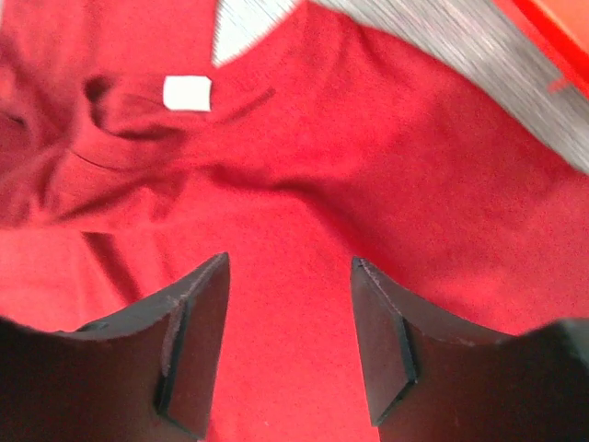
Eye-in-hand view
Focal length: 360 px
**Question:** 4 centimeters: is the white label wider than that? Yes or no?
**Answer:** no

**Question:** Depth reading at the dark red T-shirt? No need to be exact.
**Answer:** around 21 centimeters

**Question:** Now find how far the white label at 187,92 is from the dark red T-shirt at 342,146. No need to be exact.
**Answer:** around 11 centimeters

